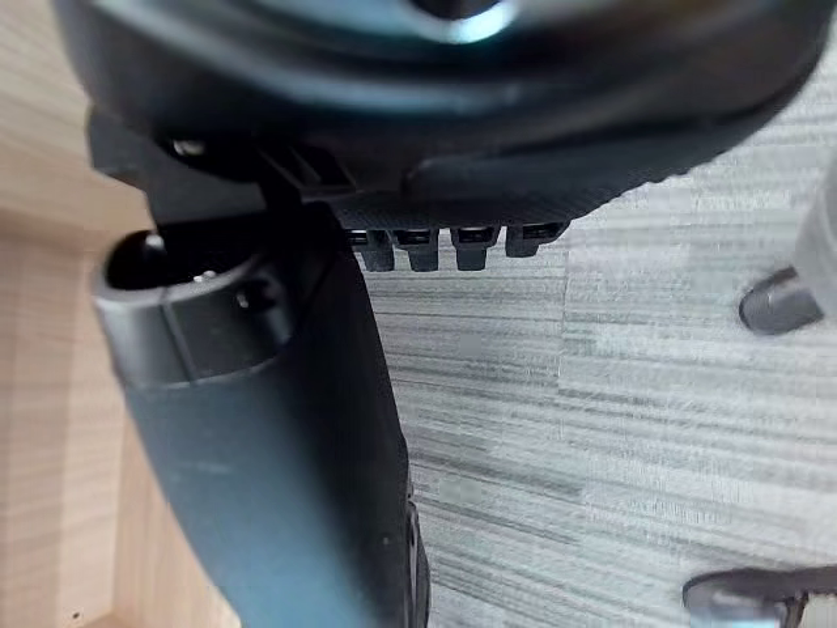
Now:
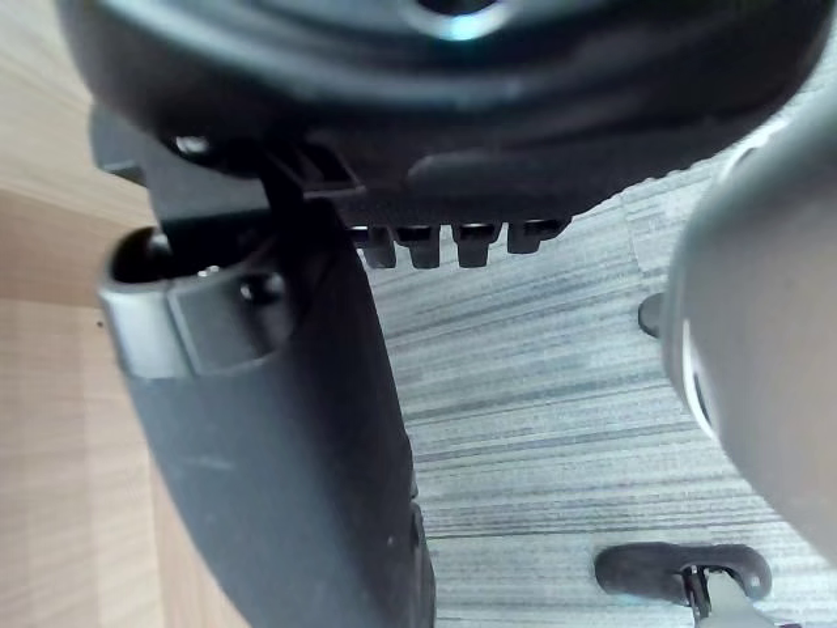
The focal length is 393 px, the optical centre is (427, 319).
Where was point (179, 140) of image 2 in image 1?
on the gripper
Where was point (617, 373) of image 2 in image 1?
[511, 469]
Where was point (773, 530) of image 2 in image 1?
out of view
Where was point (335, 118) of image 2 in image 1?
on the gripper
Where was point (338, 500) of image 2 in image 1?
on the gripper
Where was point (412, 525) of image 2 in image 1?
on the gripper
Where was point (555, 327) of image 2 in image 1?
[473, 409]
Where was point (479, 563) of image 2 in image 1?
hidden
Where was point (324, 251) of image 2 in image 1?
on the gripper
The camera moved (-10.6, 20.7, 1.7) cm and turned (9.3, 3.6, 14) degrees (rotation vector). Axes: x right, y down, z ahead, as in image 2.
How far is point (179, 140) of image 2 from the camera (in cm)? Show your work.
Same point in image 1: it moves with the camera, so can't triangulate
Estimated depth ≈ 4.9 cm
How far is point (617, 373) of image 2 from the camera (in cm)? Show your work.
Same point in image 1: (511, 469)
Lens distortion: small
With the camera's turn undone = (511, 469) rotated by (-9.3, -3.6, -14) degrees = (535, 520)
Disparity in y = 520 - 373 = 147 px
Pixels from centre = 520 - 319 = 201 px
Depth = (focal length × move down - pixels from centre × move ahead) / disparity = (393 × 20.7 - 201 × 1.7) / 147 = (8135.1 - 341.7) / 147 = 7793.4 / 147 = 53.0 cm
